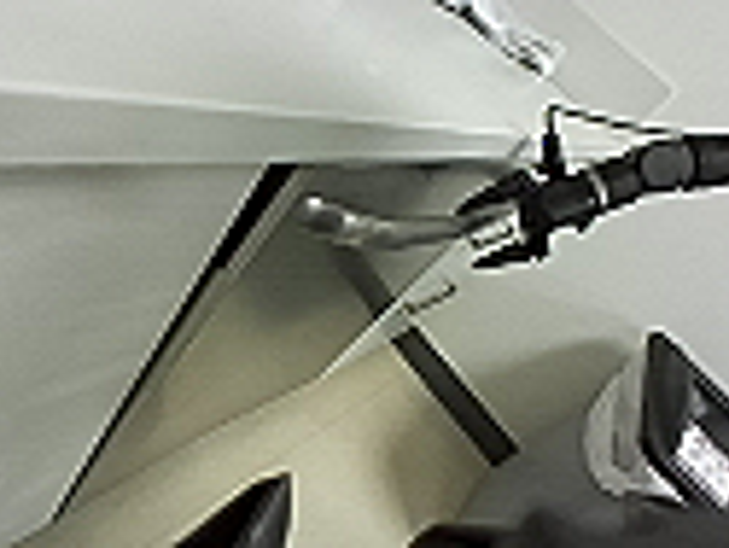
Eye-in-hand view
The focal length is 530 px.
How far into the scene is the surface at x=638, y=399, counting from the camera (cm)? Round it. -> 98
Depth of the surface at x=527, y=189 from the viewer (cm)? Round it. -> 65
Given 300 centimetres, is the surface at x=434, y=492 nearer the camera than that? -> Yep.
